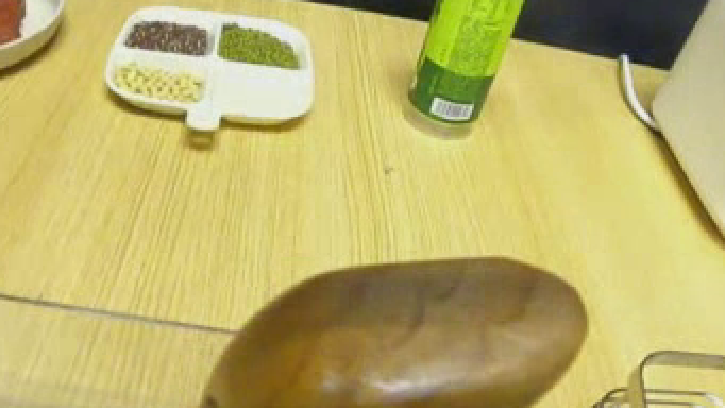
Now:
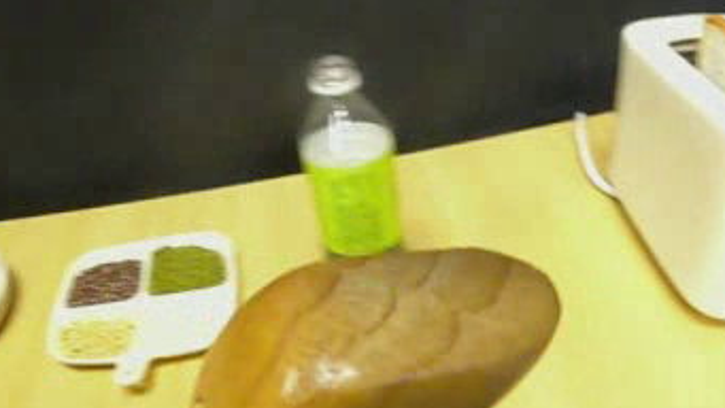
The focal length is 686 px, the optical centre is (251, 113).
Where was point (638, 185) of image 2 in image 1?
[682, 120]
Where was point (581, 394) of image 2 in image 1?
[621, 256]
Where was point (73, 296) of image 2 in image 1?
[133, 40]
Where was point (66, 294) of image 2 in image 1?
[126, 36]
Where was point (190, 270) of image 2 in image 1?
[262, 50]
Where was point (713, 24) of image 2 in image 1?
out of view
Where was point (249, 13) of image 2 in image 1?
out of view
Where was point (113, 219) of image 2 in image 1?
out of view
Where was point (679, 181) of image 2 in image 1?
out of view
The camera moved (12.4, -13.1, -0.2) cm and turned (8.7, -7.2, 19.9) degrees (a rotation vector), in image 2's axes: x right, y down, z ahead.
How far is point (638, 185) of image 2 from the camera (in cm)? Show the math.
In image 1: (682, 120)
Lens distortion: too large to triangulate
Depth by eye ≈ 47.4 cm
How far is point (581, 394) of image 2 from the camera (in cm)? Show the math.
In image 1: (621, 256)
Lens distortion: too large to triangulate
Depth by eye ≈ 35.6 cm
